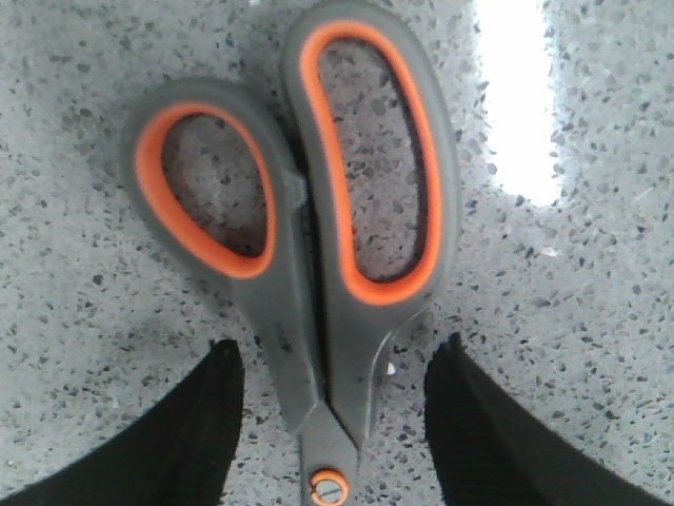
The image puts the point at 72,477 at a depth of 6.5 centimetres.
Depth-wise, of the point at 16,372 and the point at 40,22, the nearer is the point at 40,22.
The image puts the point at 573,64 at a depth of 11.9 centimetres.
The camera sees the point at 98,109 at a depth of 13.3 centimetres.
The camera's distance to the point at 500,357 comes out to 13.7 centimetres.
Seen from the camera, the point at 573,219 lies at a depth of 12.7 centimetres.
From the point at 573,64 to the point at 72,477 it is 12.3 centimetres.
